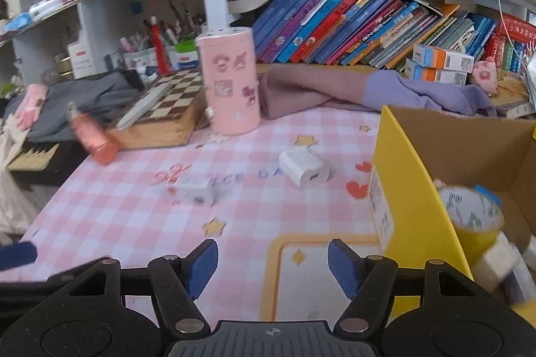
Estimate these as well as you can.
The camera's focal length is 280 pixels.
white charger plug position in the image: (306, 167)
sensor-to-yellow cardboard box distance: 18.9 cm.
